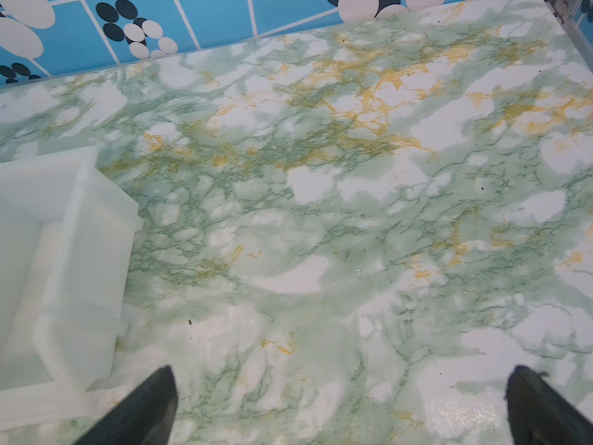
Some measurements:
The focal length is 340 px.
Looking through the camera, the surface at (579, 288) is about 234 millimetres away.
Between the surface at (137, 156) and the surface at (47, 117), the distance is 154 millimetres.
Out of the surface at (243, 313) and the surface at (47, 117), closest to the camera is the surface at (243, 313).
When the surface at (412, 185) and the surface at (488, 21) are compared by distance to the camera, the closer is the surface at (412, 185).
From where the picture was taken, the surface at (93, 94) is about 454 millimetres away.
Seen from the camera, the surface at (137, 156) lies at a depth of 393 millimetres.
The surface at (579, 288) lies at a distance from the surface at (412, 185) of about 147 millimetres.
